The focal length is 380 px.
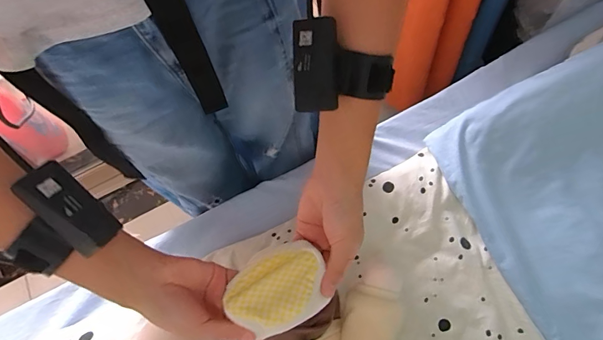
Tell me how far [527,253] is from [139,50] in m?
0.544

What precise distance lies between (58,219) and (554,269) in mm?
568

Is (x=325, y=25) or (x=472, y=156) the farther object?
(x=472, y=156)

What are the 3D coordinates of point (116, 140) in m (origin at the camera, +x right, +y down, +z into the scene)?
(-0.241, -0.037, 0.513)

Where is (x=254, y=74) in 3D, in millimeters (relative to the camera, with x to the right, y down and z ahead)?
(-61, -123, 509)

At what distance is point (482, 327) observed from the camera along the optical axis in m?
0.496

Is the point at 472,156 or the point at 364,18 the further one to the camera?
the point at 472,156

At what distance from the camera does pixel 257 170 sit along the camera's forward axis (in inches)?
32.21

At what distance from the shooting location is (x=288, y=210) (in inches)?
25.18

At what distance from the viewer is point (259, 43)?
483 mm

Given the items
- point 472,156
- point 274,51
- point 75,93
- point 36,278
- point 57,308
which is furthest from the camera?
point 36,278

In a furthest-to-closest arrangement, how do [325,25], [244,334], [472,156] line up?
[472,156] → [244,334] → [325,25]

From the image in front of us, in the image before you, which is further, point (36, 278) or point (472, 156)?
point (36, 278)

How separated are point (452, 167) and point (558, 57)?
1.023 ft

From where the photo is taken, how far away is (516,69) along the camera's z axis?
26.83 inches

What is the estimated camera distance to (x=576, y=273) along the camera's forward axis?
1.613 feet

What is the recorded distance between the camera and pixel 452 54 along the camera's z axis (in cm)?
87.6

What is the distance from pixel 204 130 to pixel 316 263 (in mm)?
324

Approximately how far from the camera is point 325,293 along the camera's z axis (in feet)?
1.157

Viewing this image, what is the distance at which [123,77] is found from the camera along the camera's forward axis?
425mm

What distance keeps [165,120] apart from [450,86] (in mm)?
495

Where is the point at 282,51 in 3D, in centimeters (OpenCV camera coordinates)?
(-2.5, -15.2, 50.6)

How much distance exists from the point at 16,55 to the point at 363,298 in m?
0.403
